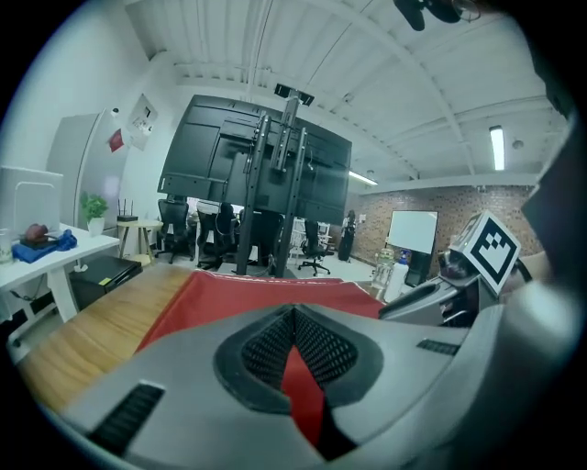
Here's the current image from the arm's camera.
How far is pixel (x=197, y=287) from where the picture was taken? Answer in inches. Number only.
13.1
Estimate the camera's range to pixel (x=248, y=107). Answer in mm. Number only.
714
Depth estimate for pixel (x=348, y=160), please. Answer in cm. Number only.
99.7
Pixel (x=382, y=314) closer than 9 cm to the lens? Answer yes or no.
No.
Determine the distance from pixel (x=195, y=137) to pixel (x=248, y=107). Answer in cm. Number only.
39.2
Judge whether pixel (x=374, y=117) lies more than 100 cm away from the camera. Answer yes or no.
Yes.
